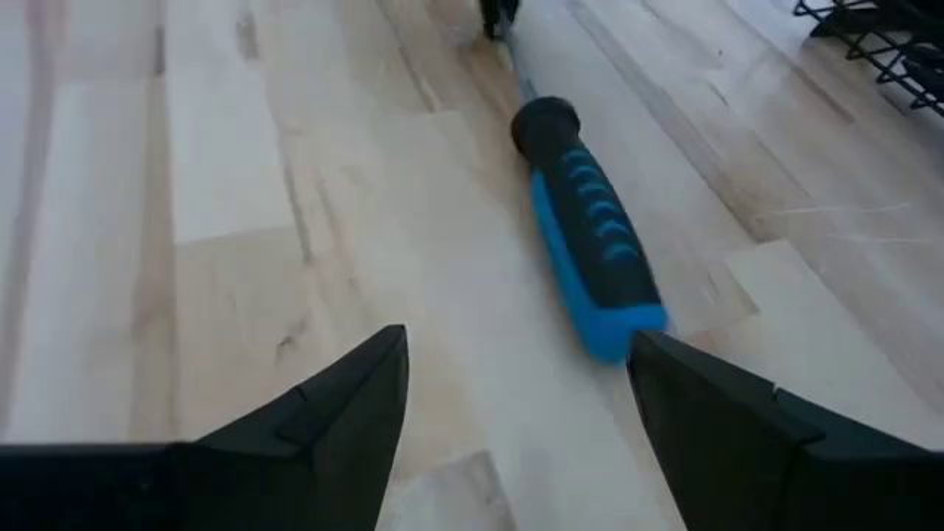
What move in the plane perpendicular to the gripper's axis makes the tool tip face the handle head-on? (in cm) right by 3.1 cm, then up by 0.6 cm
